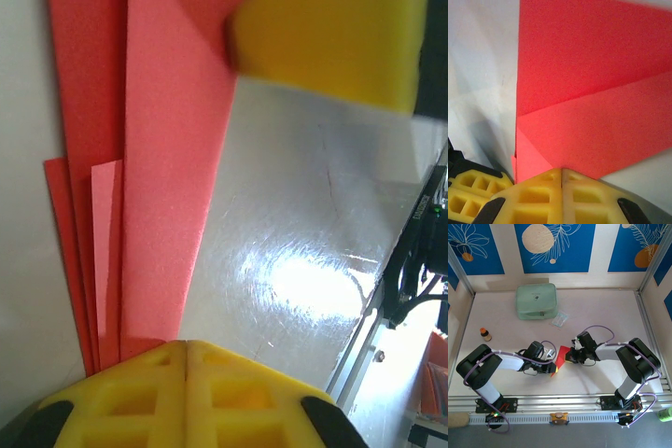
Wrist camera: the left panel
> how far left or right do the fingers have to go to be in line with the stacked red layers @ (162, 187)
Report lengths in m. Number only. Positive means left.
0.005
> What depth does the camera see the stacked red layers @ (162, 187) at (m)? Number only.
0.080
